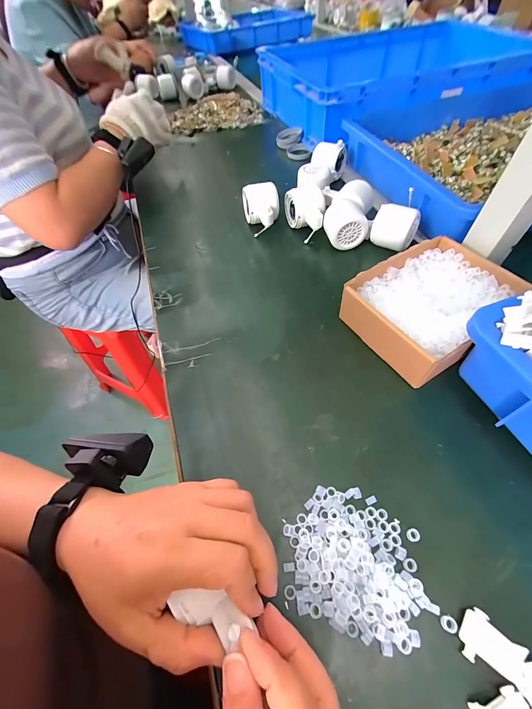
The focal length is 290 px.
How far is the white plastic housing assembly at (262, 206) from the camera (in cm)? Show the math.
Edge pixels: (256, 183), (256, 237)
Physical size ≈ 9.0 cm
Size in pixels = 237 − 183 = 54 px
Distance = focal length × physical size / size in pixels = 290 × 9.0 / 54 = 48.3 cm
